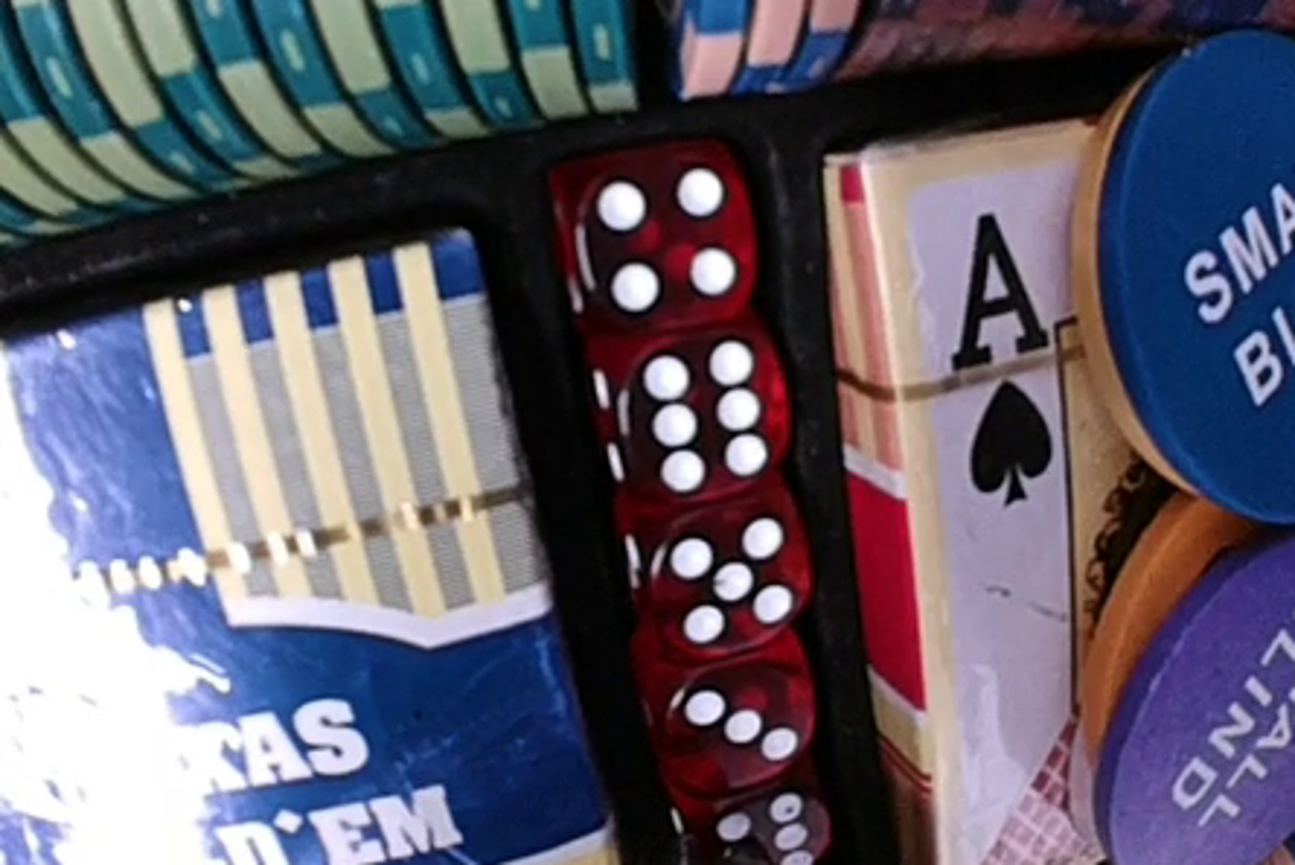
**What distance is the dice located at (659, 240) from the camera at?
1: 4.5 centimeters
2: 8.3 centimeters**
2

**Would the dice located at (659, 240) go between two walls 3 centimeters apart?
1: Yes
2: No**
1

